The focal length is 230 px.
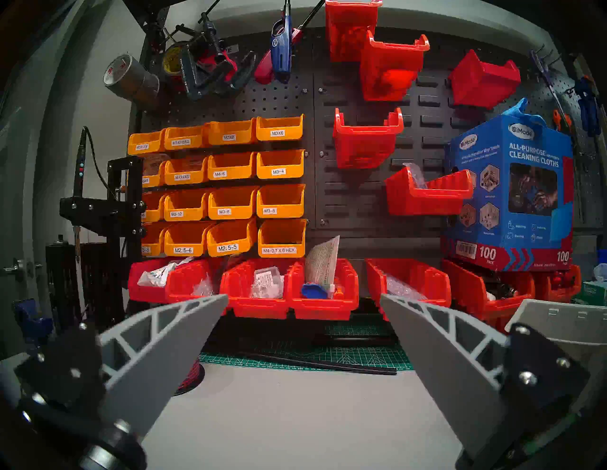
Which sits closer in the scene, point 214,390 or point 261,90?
point 214,390

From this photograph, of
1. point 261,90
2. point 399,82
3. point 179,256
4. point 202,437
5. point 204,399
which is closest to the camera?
point 202,437

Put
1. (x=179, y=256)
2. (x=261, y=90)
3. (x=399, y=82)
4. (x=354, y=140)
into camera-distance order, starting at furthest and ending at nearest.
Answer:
1. (x=261, y=90)
2. (x=179, y=256)
3. (x=399, y=82)
4. (x=354, y=140)

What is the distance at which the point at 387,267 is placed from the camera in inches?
18.45

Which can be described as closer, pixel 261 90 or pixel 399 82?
pixel 399 82

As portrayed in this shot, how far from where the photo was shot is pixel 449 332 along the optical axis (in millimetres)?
71

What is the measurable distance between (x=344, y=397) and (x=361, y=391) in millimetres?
27

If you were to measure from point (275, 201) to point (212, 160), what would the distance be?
155mm

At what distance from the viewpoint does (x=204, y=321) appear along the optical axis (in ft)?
0.294

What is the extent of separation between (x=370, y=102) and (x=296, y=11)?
44.8cm

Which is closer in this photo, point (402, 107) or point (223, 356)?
point (223, 356)

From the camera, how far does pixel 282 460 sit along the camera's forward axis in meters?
0.189

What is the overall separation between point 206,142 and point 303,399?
0.484m

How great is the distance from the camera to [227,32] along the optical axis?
2.030 ft

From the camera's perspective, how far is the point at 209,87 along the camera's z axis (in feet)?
1.226

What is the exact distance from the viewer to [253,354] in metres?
0.395

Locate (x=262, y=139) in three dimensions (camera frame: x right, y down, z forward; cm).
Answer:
(-7.8, -18.7, 43.9)

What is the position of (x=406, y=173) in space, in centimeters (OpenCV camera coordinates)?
(16.3, -9.7, 35.3)

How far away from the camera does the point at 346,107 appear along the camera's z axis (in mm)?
497

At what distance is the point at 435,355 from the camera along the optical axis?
7.2 centimetres

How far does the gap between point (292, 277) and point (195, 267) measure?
20.7 centimetres

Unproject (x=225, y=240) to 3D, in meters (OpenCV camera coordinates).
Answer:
(-0.165, 0.011, 0.489)

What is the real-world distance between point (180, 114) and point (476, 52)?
77.8cm
